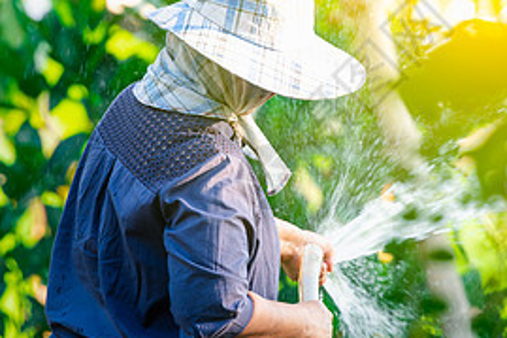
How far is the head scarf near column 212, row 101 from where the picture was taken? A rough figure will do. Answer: 205 centimetres
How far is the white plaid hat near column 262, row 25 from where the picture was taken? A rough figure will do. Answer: 206 centimetres
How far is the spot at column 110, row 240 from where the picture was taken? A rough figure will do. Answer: 203 centimetres
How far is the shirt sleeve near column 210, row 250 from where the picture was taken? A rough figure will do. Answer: 191 centimetres
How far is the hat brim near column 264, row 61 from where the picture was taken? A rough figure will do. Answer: 202 centimetres
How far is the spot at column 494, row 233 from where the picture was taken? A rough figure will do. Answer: 281 centimetres
